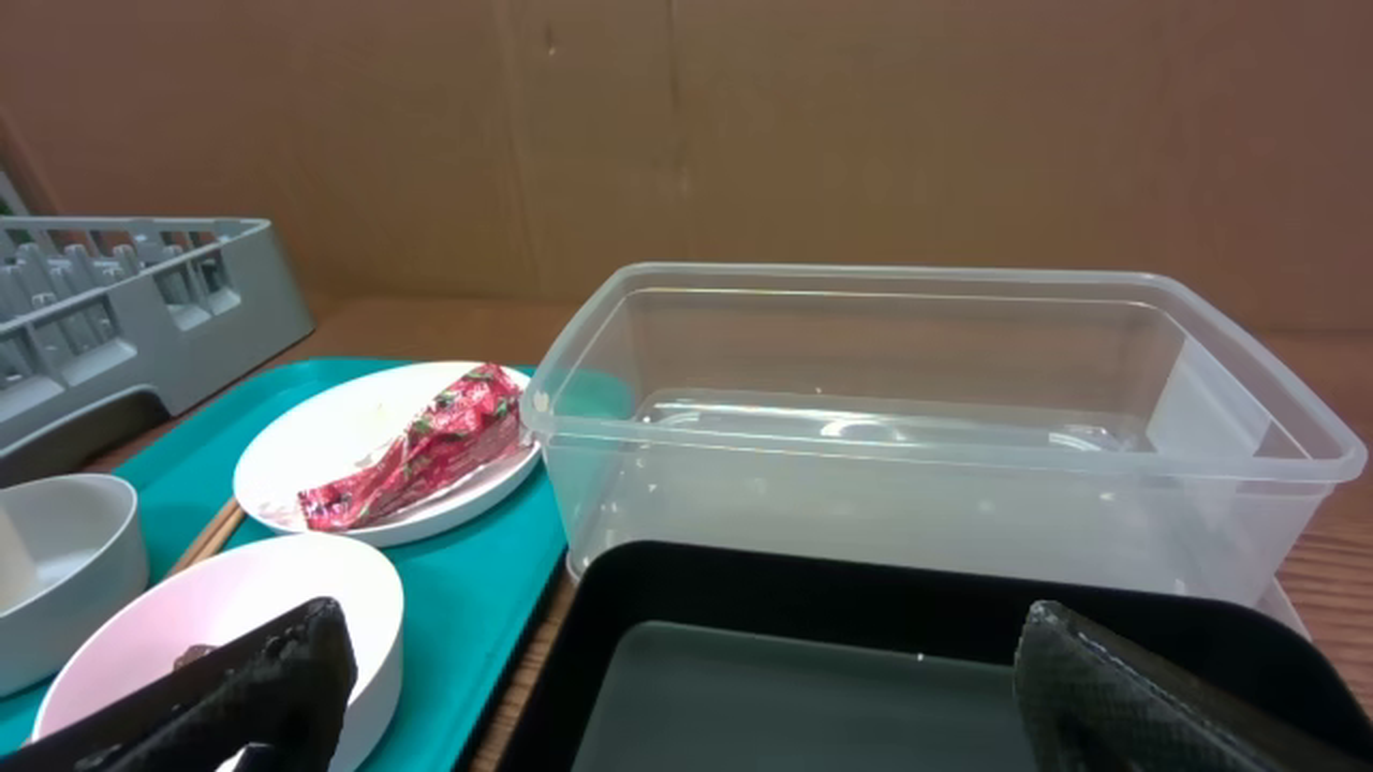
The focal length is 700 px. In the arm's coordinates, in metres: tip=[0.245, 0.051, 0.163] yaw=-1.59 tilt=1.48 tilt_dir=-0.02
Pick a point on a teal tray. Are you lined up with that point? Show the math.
Teal tray: at (479, 569)
Where the gripper would land if lowered vertically: below the picture
Error right in the picture ≈ -0.114 m
Error up in the picture ≈ 0.199 m
Picture right, in the arm's axes = (cos(yaw), sin(yaw)) = (cos(-1.59), sin(-1.59)) = (-0.019, -1.000)
Picture up, in the arm's axes = (-sin(yaw), cos(yaw)) = (1.000, -0.019)
Move = error right × picture right + error up × picture up = -0.114 × (-0.019, -1.000) + 0.199 × (1.000, -0.019) = (0.201, 0.110) m
New position = tip + move = (0.245, 0.051) + (0.201, 0.110) = (0.446, 0.161) m
Length of the move = √(0.201² + 0.110²) = 0.229 m
Lined up (within 0.02 m)? 0.229 ≥ 0.02, so no
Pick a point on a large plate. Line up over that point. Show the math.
Large plate: at (307, 451)
Where the gripper would land if lowered vertically: below the picture
Error right in the picture ≈ -0.250 m
Error up in the picture ≈ 0.299 m
Picture right, in the arm's axes = (cos(yaw), sin(yaw)) = (cos(-1.59), sin(-1.59)) = (-0.019, -1.000)
Picture up, in the arm's axes = (-sin(yaw), cos(yaw)) = (1.000, -0.019)
Move = error right × picture right + error up × picture up = -0.250 × (-0.019, -1.000) + 0.299 × (1.000, -0.019) = (0.304, 0.244) m
New position = tip + move = (0.245, 0.051) + (0.304, 0.244) = (0.549, 0.295) m
Length of the move = √(0.304² + 0.244²) = 0.390 m
Lined up to begin with (within 0.02 m)? 0.390 ≥ 0.02, so no
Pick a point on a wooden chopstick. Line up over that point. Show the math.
Wooden chopstick: at (222, 526)
Where the gripper would land if lowered vertically: below the picture
Error right in the picture ≈ -0.270 m
Error up in the picture ≈ 0.233 m
Picture right, in the arm's axes = (cos(yaw), sin(yaw)) = (cos(-1.59), sin(-1.59)) = (-0.019, -1.000)
Picture up, in the arm's axes = (-sin(yaw), cos(yaw)) = (1.000, -0.019)
Move = error right × picture right + error up × picture up = -0.270 × (-0.019, -1.000) + 0.233 × (1.000, -0.019) = (0.238, 0.266) m
New position = tip + move = (0.245, 0.051) + (0.238, 0.266) = (0.483, 0.317) m
Length of the move = √(0.238² + 0.266²) = 0.357 m
Lined up to begin with (within 0.02 m)? 0.357 ≥ 0.02, so no
